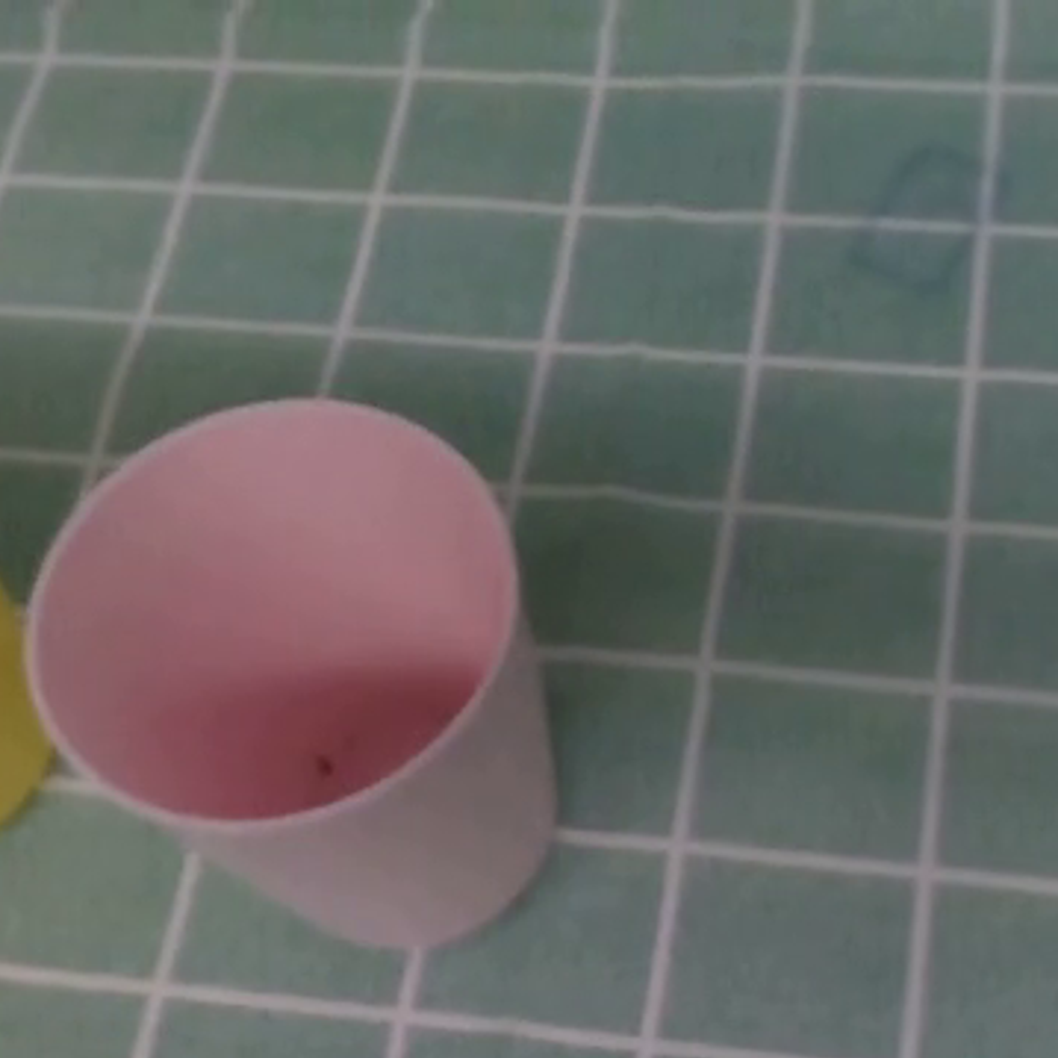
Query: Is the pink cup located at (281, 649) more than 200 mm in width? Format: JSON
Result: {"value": false}
